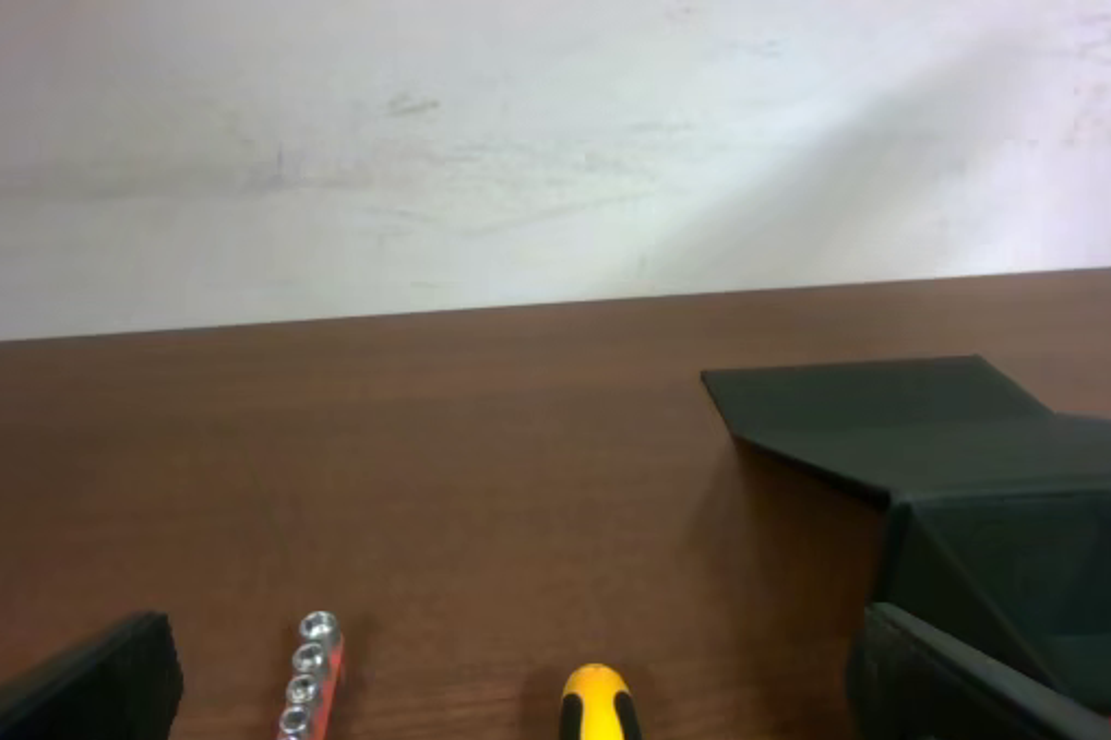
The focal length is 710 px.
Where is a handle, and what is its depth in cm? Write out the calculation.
Position in the image: (599, 732)
Endpoints: (562, 724), (638, 724)
Size in pixels = 638 − 562 = 76 px
Actual size ≈ 2.6 cm
Distance from the camera = focal length × actual size / size in pixels = 710 × 2.6 / 76 = 24.3 cm
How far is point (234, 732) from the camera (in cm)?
27.2
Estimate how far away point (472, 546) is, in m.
0.359
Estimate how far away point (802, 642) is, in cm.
30.0
